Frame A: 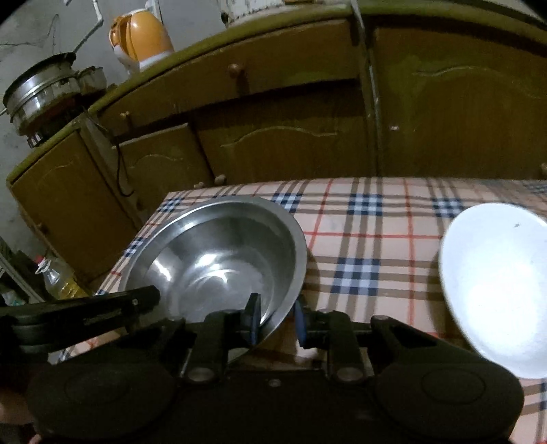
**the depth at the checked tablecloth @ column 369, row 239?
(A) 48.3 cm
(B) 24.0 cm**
B

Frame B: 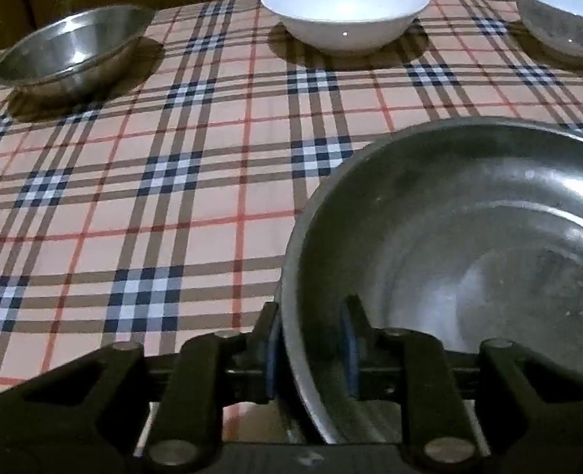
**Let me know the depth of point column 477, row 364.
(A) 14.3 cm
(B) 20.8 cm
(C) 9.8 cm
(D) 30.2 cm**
C

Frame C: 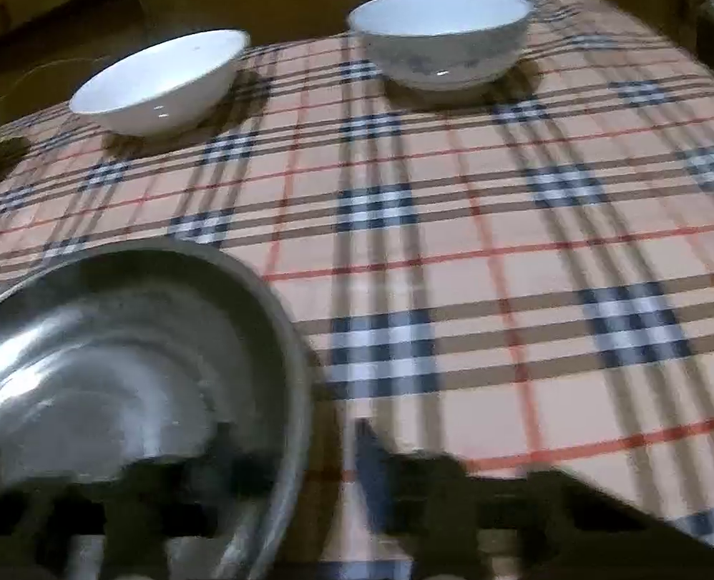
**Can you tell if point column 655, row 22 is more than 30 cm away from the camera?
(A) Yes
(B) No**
A

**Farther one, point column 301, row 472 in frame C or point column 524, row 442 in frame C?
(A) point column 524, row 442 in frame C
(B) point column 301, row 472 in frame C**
A

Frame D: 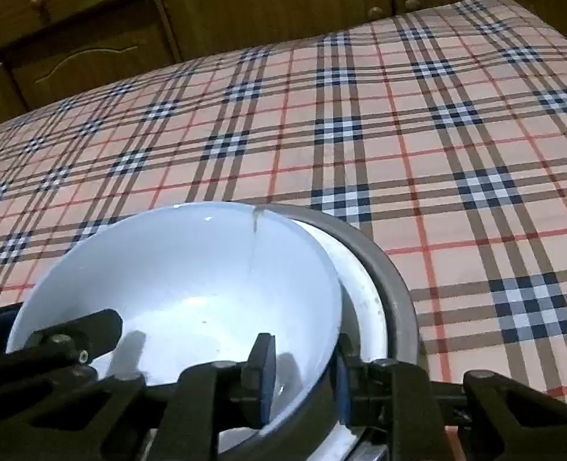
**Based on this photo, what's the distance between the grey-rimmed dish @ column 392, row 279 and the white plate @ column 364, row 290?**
1.7 cm

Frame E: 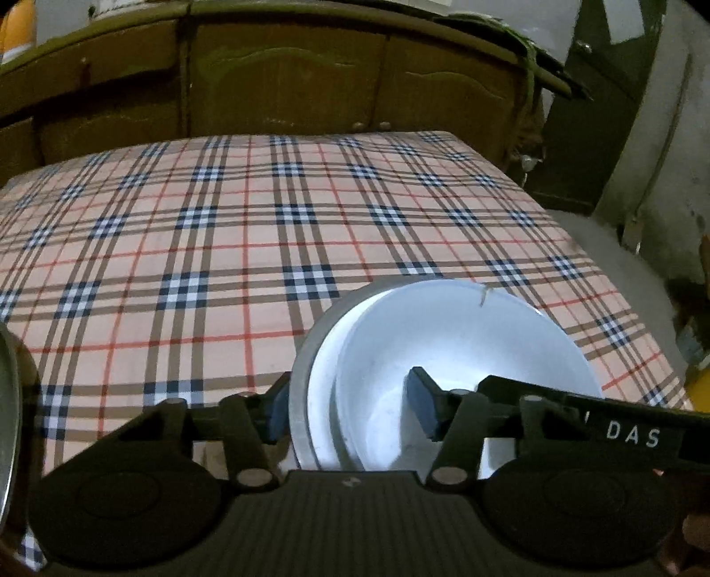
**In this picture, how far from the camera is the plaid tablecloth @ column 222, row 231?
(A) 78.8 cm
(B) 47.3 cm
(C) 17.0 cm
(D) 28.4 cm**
D

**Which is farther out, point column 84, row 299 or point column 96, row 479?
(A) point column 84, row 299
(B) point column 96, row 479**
A

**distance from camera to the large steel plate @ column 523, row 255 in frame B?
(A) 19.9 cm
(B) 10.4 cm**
A

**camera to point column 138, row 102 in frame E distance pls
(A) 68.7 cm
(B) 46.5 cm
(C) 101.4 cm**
B

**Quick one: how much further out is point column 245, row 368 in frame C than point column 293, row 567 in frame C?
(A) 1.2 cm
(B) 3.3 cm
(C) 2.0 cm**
B

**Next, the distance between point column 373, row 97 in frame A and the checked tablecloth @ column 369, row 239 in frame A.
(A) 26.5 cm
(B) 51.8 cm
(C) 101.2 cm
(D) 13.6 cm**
A

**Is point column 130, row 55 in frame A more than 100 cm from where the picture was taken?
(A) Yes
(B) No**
B

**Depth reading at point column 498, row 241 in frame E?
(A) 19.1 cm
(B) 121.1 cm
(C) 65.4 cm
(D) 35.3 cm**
D

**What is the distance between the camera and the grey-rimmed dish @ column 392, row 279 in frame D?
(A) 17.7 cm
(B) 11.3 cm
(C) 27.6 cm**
A

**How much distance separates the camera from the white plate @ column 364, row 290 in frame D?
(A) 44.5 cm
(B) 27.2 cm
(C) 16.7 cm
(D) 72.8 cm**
C

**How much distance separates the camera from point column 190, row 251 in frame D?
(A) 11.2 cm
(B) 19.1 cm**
B

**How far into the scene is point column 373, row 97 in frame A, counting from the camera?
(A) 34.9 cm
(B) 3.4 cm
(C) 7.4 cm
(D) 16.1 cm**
A

